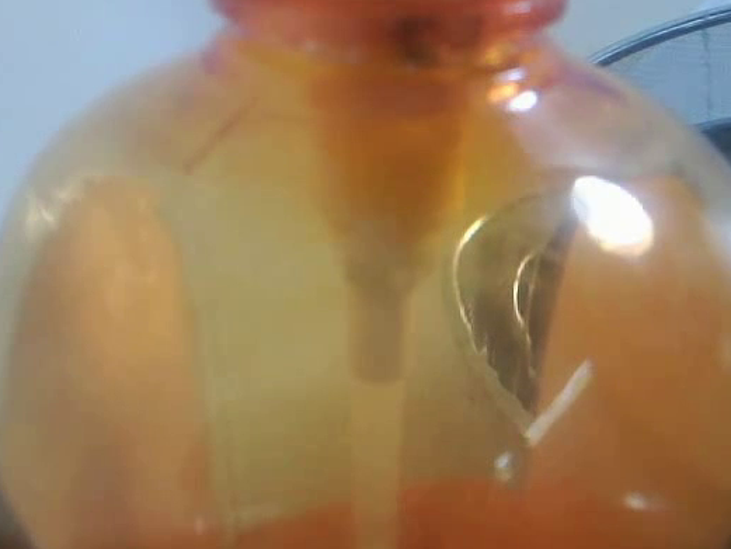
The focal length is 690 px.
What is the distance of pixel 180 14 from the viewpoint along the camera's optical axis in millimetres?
457

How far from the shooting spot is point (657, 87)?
0.281m

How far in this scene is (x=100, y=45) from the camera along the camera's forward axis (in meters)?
0.447

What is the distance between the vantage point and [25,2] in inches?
16.29

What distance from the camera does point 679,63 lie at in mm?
277

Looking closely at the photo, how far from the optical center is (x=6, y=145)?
0.457 m

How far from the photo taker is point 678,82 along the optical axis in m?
0.278

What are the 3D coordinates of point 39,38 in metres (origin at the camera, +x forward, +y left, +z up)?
(0.429, 0.203, 0.147)

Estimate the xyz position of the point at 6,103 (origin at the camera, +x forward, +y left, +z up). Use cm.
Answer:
(44.2, 22.9, 11.0)

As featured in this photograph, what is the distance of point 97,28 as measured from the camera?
1.442ft

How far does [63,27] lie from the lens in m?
0.431
